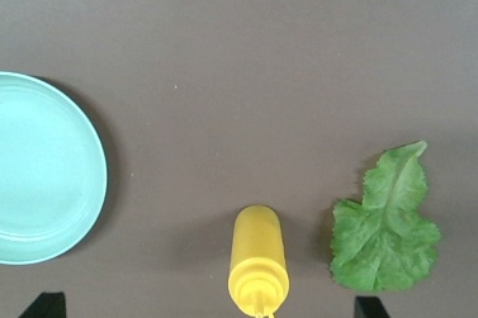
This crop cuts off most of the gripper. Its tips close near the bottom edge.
Is the lettuce @ (388, 231) positioned to the left or right of the gripper in this frame?
right
Along the approach axis only, how far from the fingertips to the lettuce @ (388, 231) (mm)?
329
